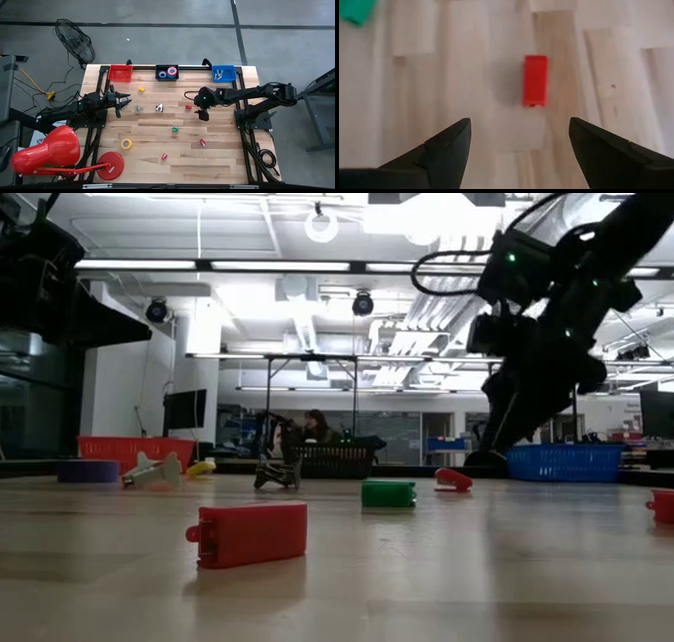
Is the small red stapler @ x=534, y=81 or the point at x=391, y=20 the nearer one? -> small red stapler @ x=534, y=81
In this picture, how far from the camera is the green stapler @ x=354, y=3? Use millimeters. Just the number. -> 157
hey which is further back, the point at x=635, y=79 or the point at x=631, y=157 -> point at x=635, y=79
What is the distance between the camera and the point at x=413, y=66? Use millimeters. Just the number. -> 162
Less than 66mm from the camera: is that where the point at x=471, y=165 is? -> no
Compute the depth of the point at x=438, y=165 in camera coordinates. Use millimeters. Just the number. -> 65
I'd like the distance from the camera to the point at x=547, y=129. Use millimeters. Just the number. -> 153
